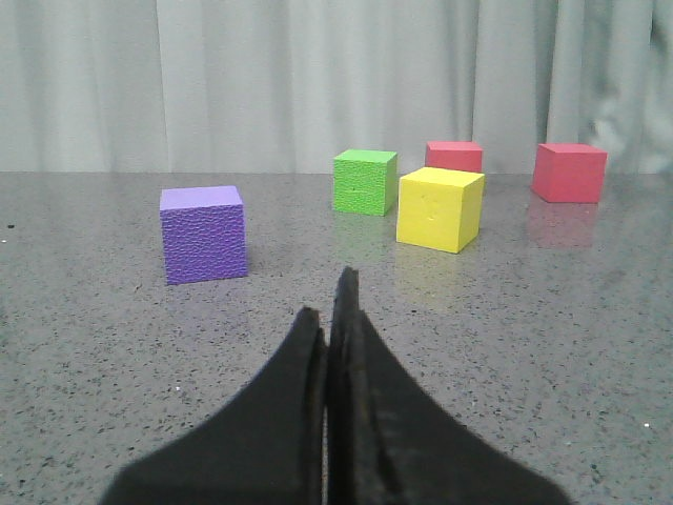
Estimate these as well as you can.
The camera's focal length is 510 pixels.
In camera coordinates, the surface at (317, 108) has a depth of 72.8cm.
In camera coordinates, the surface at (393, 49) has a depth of 70.2cm.
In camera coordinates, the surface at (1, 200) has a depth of 60.2cm.
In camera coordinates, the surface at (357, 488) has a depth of 6.9cm.
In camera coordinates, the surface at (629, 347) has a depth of 31.4cm.
